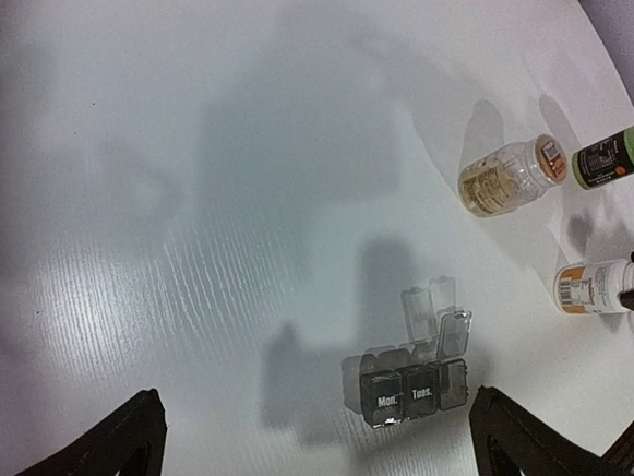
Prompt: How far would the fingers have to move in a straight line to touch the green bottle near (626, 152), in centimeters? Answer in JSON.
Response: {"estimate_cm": 40.7}

